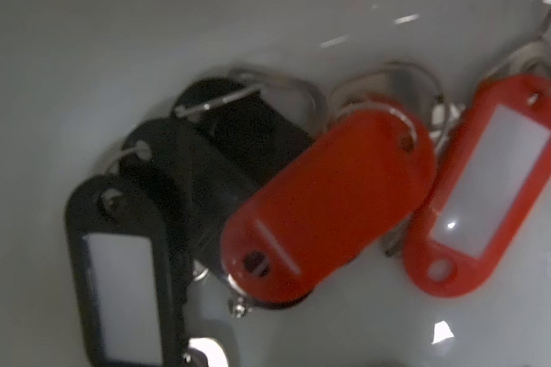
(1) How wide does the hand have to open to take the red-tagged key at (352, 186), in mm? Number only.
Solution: 23
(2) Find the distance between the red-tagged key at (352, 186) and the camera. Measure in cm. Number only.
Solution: 8.6
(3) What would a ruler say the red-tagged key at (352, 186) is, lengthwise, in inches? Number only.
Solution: 2.0
